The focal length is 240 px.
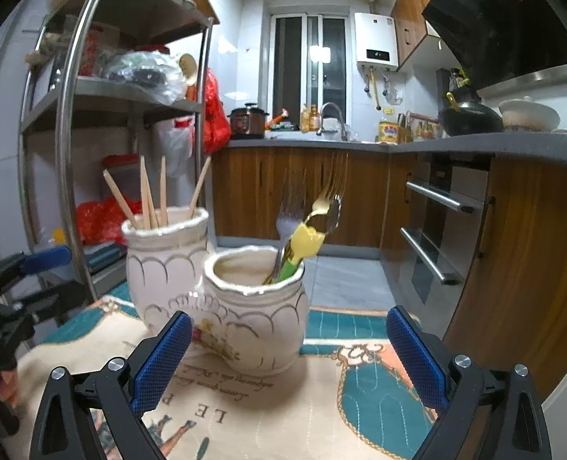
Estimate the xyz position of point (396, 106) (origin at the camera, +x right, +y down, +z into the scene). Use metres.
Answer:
(0.948, -1.071, 1.708)

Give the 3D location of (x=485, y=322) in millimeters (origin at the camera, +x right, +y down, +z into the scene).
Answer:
(439, 194, 360)

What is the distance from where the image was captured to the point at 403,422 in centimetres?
12.8

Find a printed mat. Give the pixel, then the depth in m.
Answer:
(290, 417), 0.147 m

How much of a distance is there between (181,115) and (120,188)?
1.119 ft

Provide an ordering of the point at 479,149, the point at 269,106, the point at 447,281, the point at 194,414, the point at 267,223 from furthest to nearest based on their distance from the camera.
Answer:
the point at 269,106, the point at 267,223, the point at 447,281, the point at 479,149, the point at 194,414

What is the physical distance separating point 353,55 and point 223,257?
7.651ft

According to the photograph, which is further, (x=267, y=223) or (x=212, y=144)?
(x=267, y=223)

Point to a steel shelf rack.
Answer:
(66, 141)

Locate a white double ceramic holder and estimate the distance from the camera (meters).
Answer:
(250, 319), 0.162 meters

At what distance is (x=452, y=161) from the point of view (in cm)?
59.1

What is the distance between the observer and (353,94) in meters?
1.796

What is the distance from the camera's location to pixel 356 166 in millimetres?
1456

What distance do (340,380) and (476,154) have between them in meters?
0.622

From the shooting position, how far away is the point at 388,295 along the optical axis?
118.9 centimetres

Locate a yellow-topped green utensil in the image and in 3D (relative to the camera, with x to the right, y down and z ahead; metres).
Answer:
(308, 240), at (0.019, 0.008, 0.188)

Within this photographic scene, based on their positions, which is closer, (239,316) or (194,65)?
(239,316)

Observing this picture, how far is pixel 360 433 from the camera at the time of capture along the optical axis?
0.127 m

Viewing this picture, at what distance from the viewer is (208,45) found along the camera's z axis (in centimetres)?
68.3

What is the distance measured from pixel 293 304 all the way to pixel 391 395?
12.2cm

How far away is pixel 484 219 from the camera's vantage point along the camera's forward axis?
0.421 meters

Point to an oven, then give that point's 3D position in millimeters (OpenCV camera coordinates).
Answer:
(432, 236), at (521, 16, 738)
